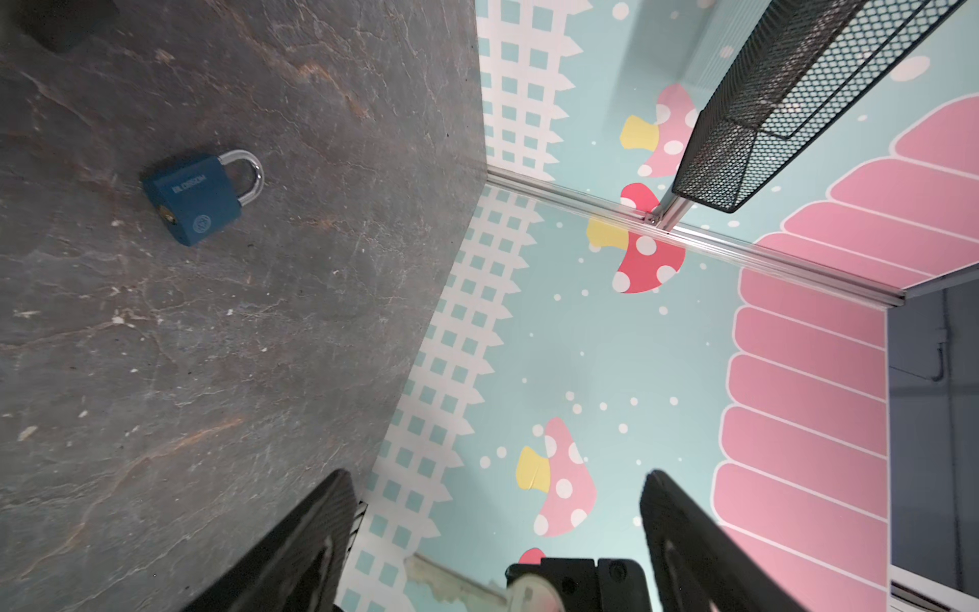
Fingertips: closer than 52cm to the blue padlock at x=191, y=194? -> yes
